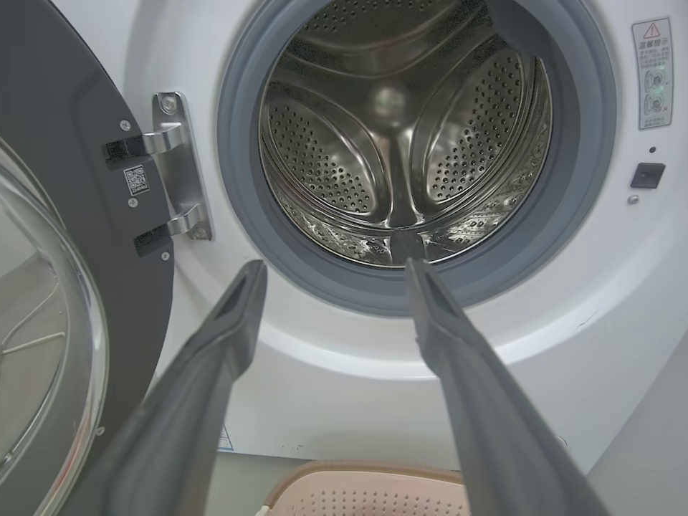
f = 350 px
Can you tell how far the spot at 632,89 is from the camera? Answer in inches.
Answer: ~10.5 inches
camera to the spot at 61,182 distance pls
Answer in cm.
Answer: ~22.6 centimetres
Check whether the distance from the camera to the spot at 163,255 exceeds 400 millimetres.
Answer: nope
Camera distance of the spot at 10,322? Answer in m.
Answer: ~0.226 metres
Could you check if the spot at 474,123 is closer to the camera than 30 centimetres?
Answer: nope
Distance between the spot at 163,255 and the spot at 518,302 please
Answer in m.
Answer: ~0.357 metres
